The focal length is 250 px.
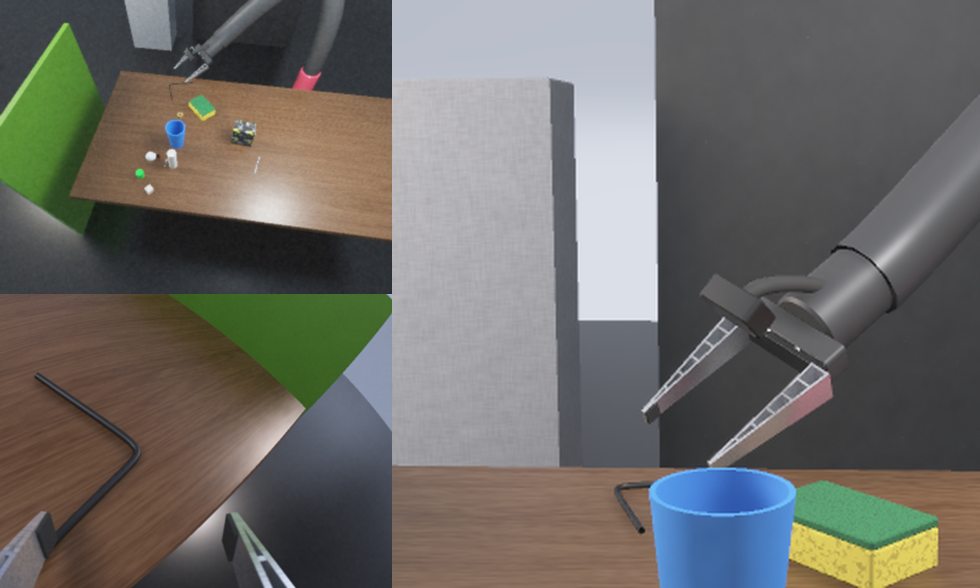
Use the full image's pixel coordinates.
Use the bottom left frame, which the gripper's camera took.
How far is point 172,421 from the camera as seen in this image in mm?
186

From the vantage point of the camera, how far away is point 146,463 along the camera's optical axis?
0.501 feet

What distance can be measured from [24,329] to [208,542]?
815mm

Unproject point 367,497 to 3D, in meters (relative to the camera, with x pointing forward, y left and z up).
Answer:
(1.586, -1.330, -0.412)

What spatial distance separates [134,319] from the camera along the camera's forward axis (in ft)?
0.86

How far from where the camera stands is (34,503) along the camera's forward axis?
106mm

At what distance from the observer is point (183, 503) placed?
0.487 feet

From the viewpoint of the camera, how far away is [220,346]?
0.31 metres

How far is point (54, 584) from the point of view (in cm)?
8.8

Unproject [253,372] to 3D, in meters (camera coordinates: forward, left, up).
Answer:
(0.307, -0.075, 0.087)

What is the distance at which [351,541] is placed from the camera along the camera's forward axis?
119.7 centimetres

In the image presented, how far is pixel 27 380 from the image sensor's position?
0.15 metres

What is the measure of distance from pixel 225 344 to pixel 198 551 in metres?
0.68

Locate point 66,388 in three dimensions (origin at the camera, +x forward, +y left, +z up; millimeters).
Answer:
(160, 91, 39)
